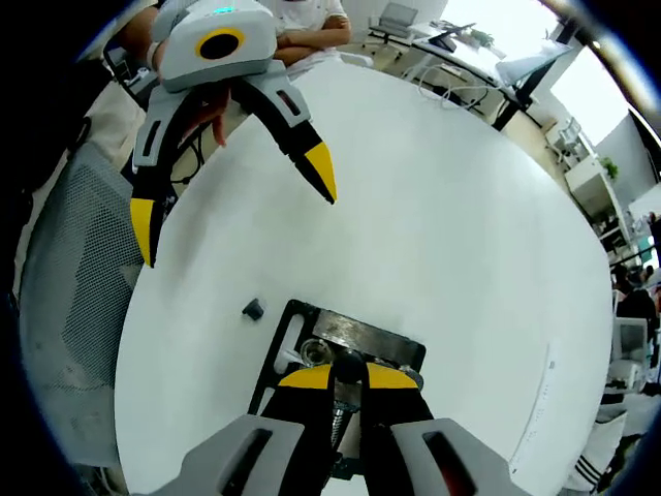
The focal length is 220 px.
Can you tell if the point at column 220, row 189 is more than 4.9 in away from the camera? yes
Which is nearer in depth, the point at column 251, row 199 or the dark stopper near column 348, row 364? the dark stopper near column 348, row 364
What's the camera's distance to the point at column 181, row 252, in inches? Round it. 7 in
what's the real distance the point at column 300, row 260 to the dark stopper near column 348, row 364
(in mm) 112 mm
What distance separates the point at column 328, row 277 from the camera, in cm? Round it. 20 cm
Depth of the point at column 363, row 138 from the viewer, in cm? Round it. 27 cm
